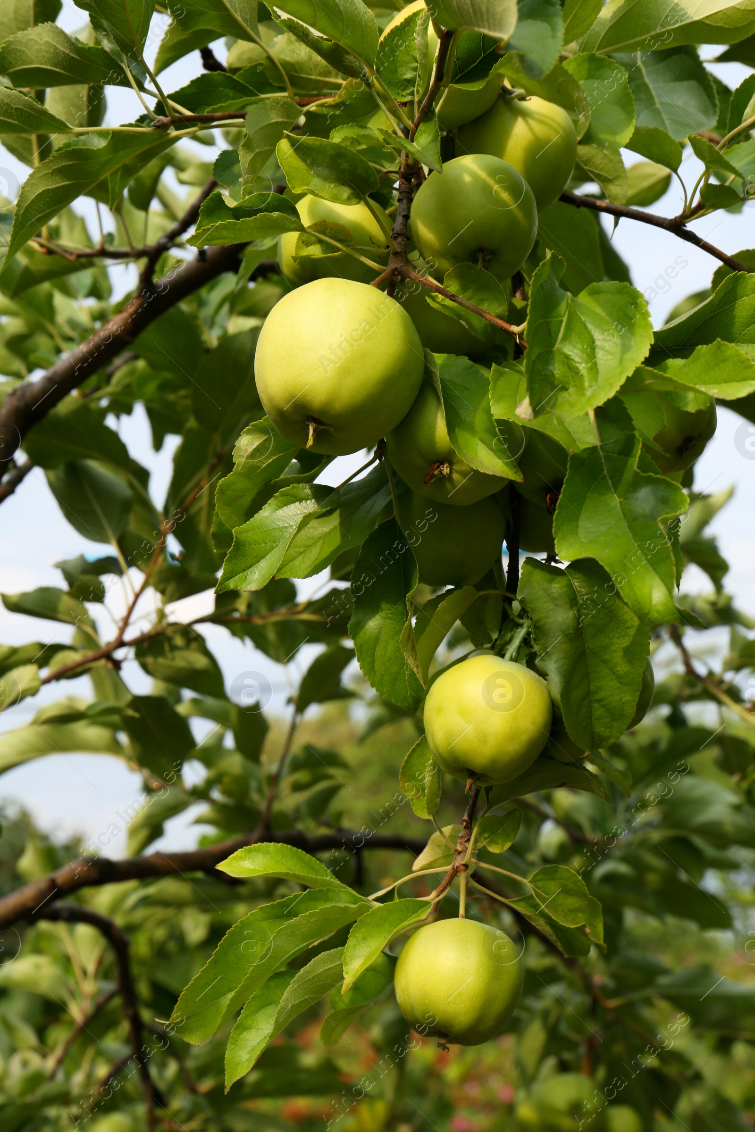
**What's the grasp width for the green apple at (336,365)?
a. 33 millimetres
b. 73 millimetres
c. 49 millimetres
d. 108 millimetres**
b

**In the real world, how wide is the green leaf at (622,524)?
a. 22 millimetres
b. 13 millimetres
c. 35 millimetres
d. 57 millimetres**
d

**Depth to the green apple at (336,365), please.
a. 543 millimetres
b. 252 millimetres**
a

